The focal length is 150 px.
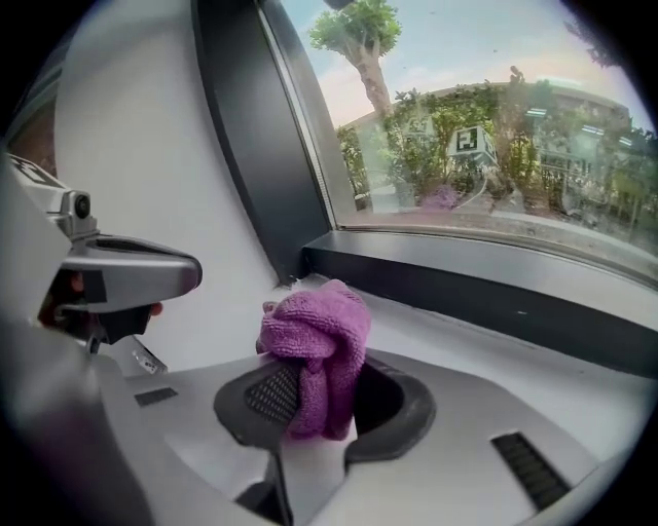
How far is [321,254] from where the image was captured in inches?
8.73

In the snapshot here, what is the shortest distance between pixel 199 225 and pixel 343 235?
0.21m

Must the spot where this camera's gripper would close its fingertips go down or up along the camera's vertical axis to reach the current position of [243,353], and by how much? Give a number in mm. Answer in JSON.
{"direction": "down", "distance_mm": 54}

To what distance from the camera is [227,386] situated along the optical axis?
0.05m

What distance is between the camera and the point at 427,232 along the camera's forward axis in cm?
16.6

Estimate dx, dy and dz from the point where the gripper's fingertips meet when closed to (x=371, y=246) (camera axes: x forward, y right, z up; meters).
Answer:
(0.073, 0.057, 0.078)

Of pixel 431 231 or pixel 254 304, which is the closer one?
pixel 431 231

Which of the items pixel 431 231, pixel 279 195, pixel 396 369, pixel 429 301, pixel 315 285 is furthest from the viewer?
pixel 315 285

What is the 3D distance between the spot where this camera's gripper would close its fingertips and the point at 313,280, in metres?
0.15

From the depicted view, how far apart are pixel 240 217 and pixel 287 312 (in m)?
0.20

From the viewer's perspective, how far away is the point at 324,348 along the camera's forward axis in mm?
74

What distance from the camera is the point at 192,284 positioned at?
0.281ft

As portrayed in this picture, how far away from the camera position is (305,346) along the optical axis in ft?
0.24

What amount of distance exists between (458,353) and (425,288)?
6.3 centimetres

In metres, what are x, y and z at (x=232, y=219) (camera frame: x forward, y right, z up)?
(0.202, -0.141, 0.071)

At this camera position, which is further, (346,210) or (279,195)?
(346,210)

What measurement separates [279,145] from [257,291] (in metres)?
0.23

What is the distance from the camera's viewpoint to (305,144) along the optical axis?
8.01 inches

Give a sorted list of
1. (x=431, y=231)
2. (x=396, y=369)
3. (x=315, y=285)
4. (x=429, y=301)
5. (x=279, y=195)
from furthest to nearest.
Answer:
(x=315, y=285)
(x=279, y=195)
(x=431, y=231)
(x=429, y=301)
(x=396, y=369)

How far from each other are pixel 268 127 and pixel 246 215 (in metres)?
0.13

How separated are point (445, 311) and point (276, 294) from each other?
0.780 ft

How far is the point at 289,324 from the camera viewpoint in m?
0.08

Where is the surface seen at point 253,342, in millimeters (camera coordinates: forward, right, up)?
(175, -96, -96)

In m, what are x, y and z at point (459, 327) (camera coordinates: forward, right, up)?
(0.111, 0.117, -0.054)

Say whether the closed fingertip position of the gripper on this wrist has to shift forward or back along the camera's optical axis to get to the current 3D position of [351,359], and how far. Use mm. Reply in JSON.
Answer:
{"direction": "back", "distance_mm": 32}

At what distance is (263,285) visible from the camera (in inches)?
10.11

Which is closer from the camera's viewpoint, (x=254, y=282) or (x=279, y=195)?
(x=279, y=195)
